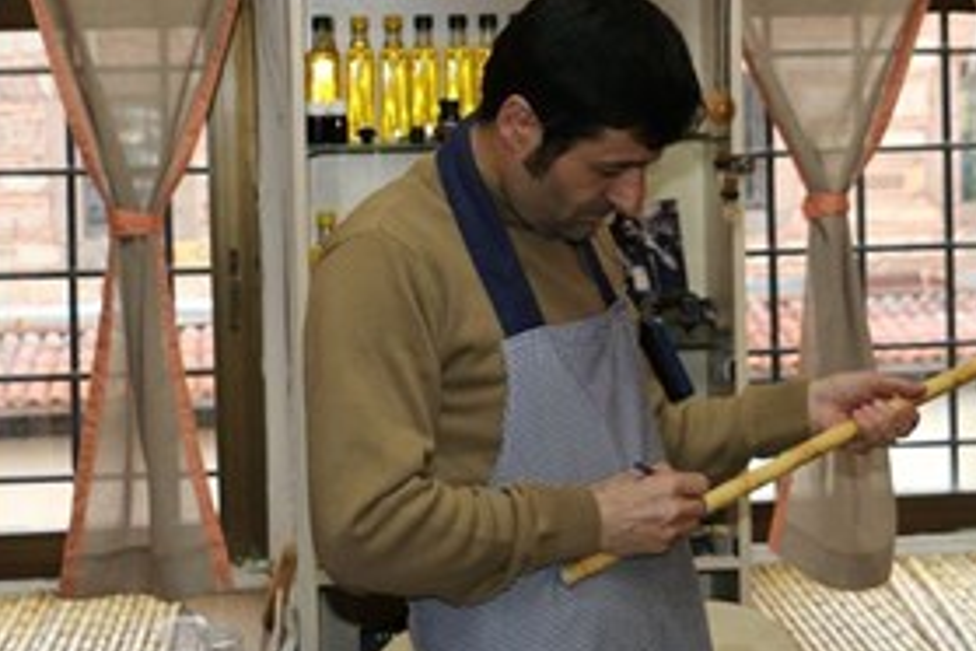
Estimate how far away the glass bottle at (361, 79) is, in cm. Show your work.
Endpoints: (361, 14), (361, 144)
Real size: about 27.5 cm
Apparent size = 144 - 14 = 130 px
Focal length: about 2010 px
Depth = focal length * real size / apparent size = 2010 * 27.5 / 130 = 425.2 cm
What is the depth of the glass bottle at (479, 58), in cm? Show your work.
Endpoints: (493, 12), (468, 114)
Real size: about 22.1 cm
Apparent size = sqrt((493 - 468)^2 + (114 - 12)^2) = 105 px
Depth = focal length * real size / apparent size = 2010 * 22.1 / 105 = 423.1 cm
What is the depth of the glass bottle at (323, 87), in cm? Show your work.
Endpoints: (321, 14), (326, 145)
Real size: about 27.3 cm
Apparent size = sqrt((326 - 321)^2 + (145 - 14)^2) = 131 px
Depth = focal length * real size / apparent size = 2010 * 27.3 / 131 = 418.9 cm
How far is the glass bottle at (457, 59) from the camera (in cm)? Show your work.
Endpoints: (462, 14), (456, 118)
Real size: about 21.9 cm
Apparent size = sqrt((462 - 456)^2 + (118 - 14)^2) = 104 px
Depth = focal length * real size / apparent size = 2010 * 21.9 / 104 = 423.3 cm
